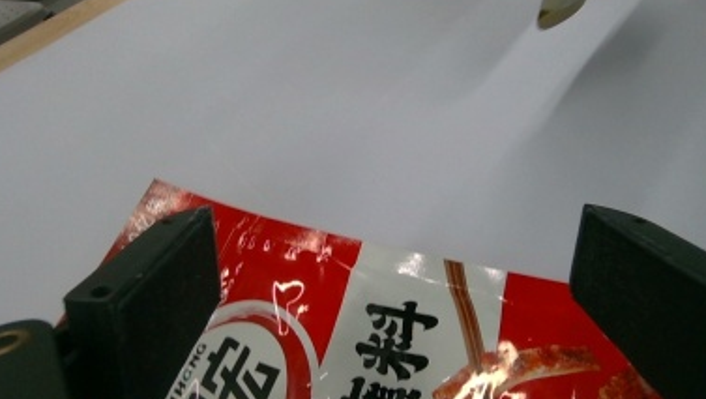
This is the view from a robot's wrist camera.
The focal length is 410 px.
Distance from camera: which is greater, the red packet at column 403, row 341 or pixel column 195, row 55? Format: JSON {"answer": "pixel column 195, row 55"}
Distance from camera: which is greater, pixel column 643, row 310 or pixel column 542, row 62? Format: JSON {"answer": "pixel column 542, row 62"}
Distance from camera: which is greater, pixel column 225, row 317 or pixel column 615, row 369? Format: JSON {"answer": "pixel column 225, row 317"}
Distance from camera: which is greater, pixel column 281, row 126 or pixel column 605, row 236? Format: JSON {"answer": "pixel column 281, row 126"}
The red packet at column 403, row 341 from pixel column 605, row 236, distance, in mm? Format: JSON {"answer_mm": 79}
